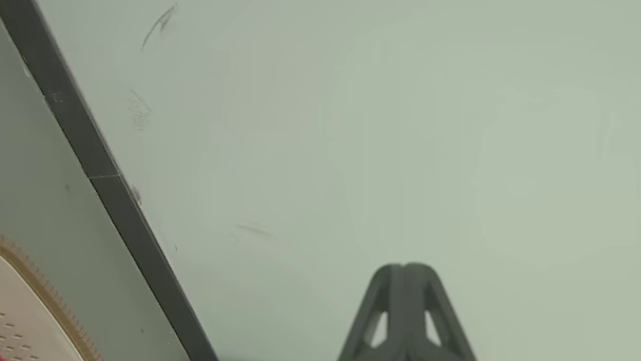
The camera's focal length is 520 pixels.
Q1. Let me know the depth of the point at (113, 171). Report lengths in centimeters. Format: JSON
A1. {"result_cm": 68.1}

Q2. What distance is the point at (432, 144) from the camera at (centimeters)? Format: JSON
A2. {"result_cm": 54.4}

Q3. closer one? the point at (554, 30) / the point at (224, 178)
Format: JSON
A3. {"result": "point at (554, 30)"}

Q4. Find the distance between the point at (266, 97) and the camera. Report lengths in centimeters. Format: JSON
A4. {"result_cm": 57.3}

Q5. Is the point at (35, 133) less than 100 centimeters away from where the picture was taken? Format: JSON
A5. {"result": true}

